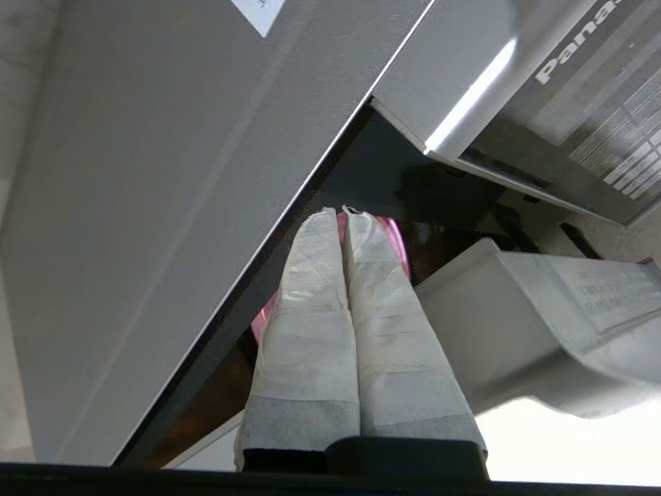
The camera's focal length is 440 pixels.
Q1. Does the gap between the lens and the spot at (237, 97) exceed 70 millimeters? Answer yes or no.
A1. Yes.

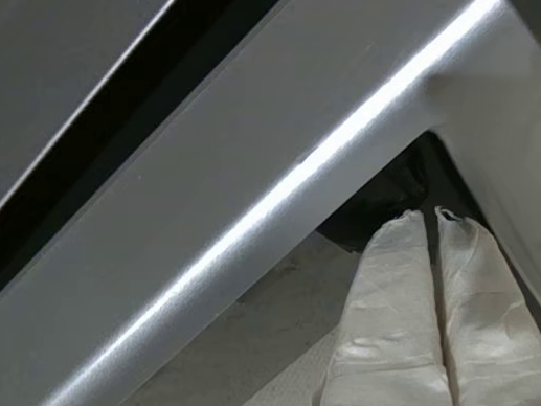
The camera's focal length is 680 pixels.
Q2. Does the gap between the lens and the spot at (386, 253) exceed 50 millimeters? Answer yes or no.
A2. Yes.

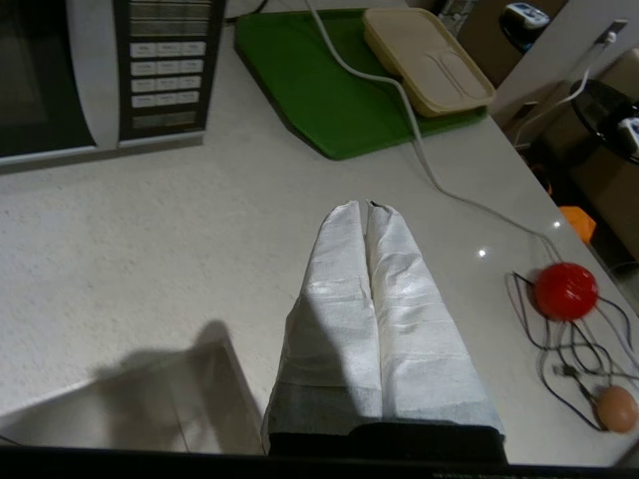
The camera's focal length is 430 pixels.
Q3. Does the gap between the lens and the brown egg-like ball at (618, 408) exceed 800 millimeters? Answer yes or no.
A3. No.

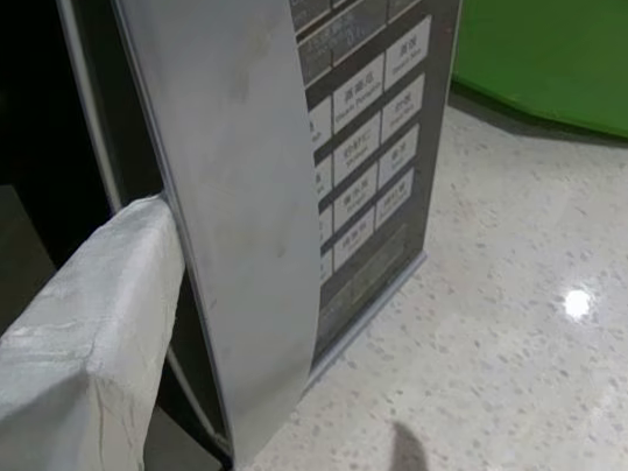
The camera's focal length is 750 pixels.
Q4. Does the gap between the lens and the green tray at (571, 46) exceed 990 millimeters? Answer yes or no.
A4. No.

